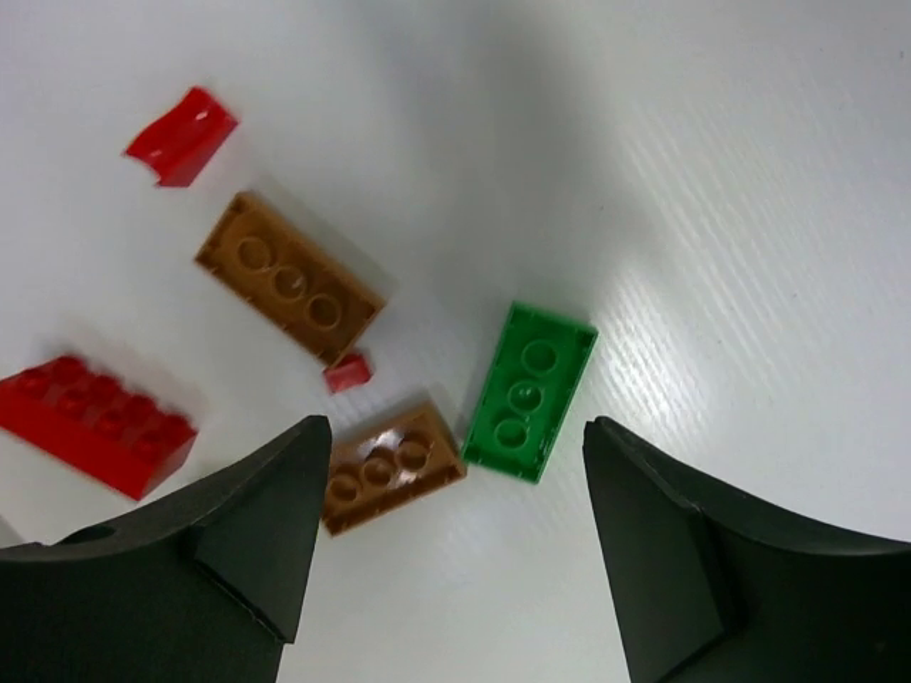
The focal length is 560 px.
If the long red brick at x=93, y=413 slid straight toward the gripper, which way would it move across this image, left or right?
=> right
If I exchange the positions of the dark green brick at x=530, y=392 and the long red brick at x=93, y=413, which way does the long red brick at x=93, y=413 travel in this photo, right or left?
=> right
